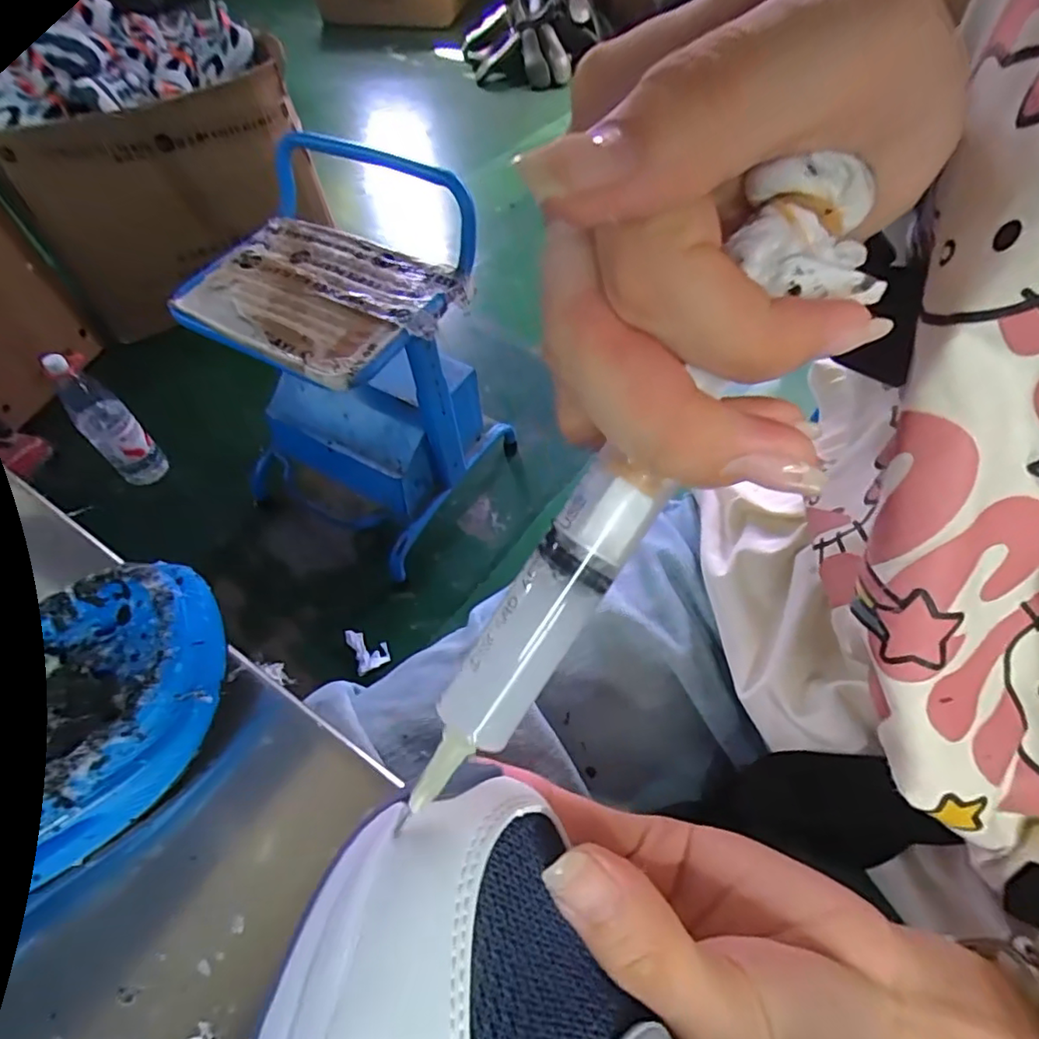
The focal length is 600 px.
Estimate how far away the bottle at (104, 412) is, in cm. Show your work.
Edges: (43, 355), (160, 481)
Physical size ≈ 33.9 cm
Size in the image = √((160 − 43)² + (481 − 355)²) = 172 px
Distance from the camera = focal length × physical size / size in the image = 600 × 33.9 / 172 = 118.3 cm
